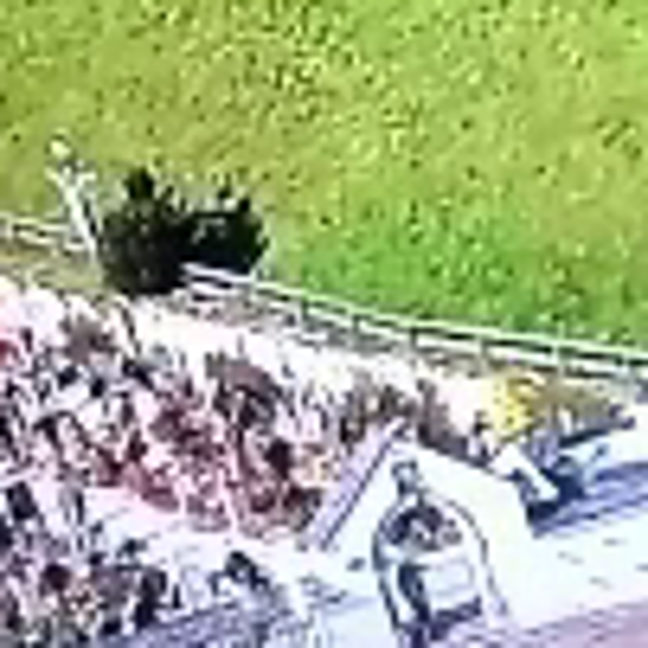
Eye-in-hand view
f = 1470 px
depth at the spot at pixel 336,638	39.9 cm.
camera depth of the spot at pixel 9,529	40.3 cm.
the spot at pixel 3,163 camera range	38.0 cm.
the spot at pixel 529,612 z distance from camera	39.2 cm.
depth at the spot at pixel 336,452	38.8 cm.
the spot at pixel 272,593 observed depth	39.9 cm.
